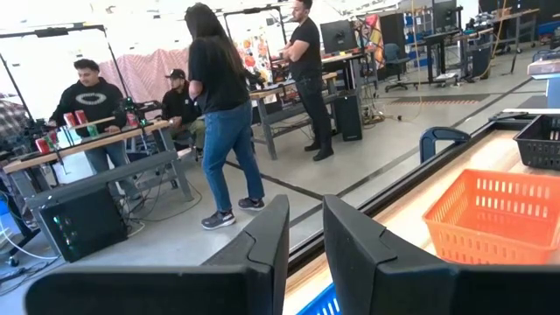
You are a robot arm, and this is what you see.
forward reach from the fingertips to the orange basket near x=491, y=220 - 23 centimetres
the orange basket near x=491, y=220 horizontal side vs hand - right
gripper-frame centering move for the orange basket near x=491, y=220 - right 27 centimetres / down 15 centimetres
